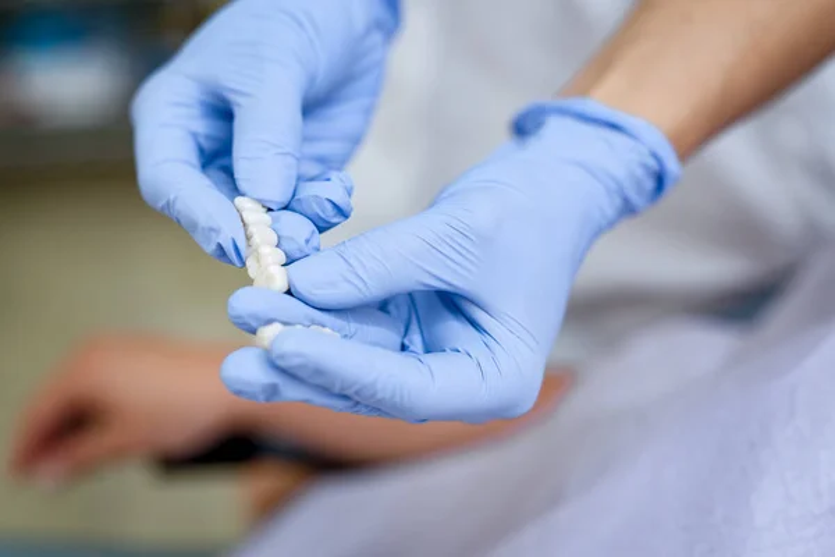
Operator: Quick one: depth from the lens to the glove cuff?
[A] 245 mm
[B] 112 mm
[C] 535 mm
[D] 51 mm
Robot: C
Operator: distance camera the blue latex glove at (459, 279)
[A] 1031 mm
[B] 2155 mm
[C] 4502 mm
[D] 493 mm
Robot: D
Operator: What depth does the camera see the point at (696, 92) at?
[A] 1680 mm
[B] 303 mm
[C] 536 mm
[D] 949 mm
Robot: C
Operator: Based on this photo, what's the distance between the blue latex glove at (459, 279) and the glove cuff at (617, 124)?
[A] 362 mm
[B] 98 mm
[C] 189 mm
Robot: B
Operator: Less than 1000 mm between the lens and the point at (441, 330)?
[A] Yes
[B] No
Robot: A
